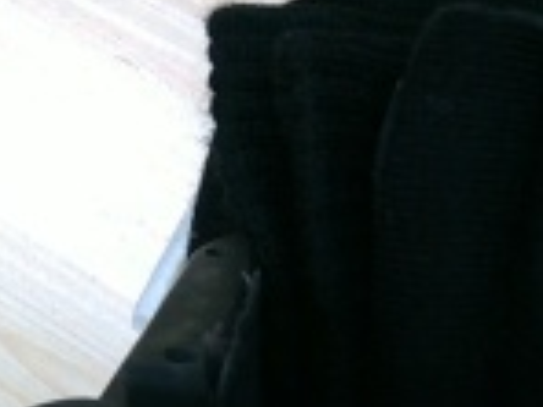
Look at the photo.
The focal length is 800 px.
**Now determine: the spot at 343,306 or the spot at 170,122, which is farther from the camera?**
spot at 170,122

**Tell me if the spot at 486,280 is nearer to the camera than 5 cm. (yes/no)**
no

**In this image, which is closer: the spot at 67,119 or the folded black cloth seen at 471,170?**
folded black cloth seen at 471,170

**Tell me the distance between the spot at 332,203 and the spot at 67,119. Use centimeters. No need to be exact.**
22

